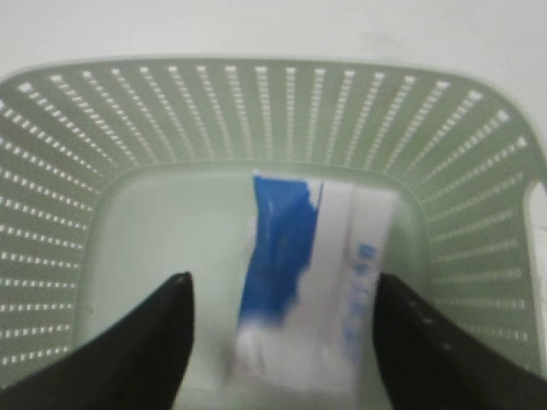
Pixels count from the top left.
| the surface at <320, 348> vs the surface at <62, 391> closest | The surface at <62, 391> |
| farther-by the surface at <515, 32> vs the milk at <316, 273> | 3.8 cm |
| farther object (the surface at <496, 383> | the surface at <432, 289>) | The surface at <432, 289> |
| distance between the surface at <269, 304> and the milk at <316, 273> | 2.9 cm |
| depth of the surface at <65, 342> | 21.4 cm |
